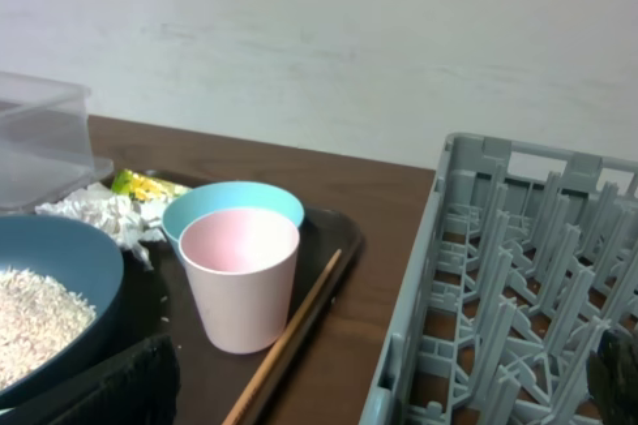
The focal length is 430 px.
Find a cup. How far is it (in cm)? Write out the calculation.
Position in the image: (240, 241)
Opposite edges: (240, 209), (240, 352)
Apparent size = 352 - 209 = 143 px
Real size: about 9.9 cm
Depth = focal length * real size / apparent size = 430 * 9.9 / 143 = 29.8 cm
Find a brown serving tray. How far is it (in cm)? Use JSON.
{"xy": [217, 372], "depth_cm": 28.0}
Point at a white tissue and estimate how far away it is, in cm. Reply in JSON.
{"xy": [127, 218], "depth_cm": 37.2}
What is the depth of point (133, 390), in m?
0.08
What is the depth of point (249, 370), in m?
0.28
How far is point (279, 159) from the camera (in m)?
0.60
